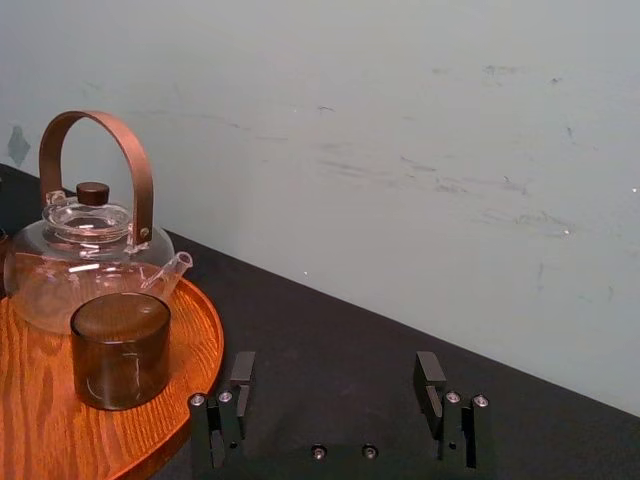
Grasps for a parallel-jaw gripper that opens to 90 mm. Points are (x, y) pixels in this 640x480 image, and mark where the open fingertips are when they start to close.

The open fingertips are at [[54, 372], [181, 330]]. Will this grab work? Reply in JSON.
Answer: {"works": true}

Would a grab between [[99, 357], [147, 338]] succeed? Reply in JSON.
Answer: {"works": false, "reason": "too_narrow"}

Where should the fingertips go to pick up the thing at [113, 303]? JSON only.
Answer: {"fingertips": [[52, 353], [185, 341]]}

